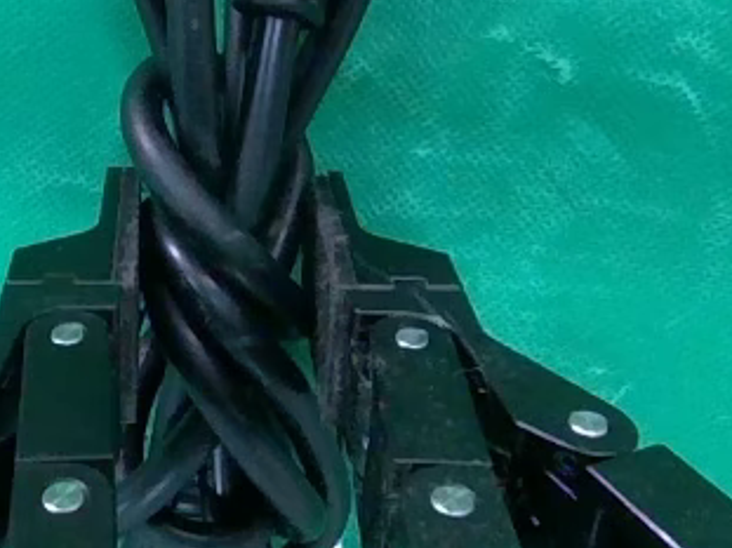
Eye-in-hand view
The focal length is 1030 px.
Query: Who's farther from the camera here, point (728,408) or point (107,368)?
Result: point (728,408)
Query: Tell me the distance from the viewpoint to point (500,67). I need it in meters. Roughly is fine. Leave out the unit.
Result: 0.17
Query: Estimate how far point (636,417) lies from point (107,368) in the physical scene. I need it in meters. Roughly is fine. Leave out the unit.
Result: 0.10
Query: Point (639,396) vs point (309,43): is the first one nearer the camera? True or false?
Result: False.
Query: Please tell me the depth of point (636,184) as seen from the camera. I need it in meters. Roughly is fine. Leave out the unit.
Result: 0.18
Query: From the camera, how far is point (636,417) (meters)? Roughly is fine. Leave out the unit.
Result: 0.19
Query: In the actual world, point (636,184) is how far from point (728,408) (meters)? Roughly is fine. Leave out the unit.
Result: 0.04
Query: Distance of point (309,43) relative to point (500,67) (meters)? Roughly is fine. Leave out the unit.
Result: 0.04
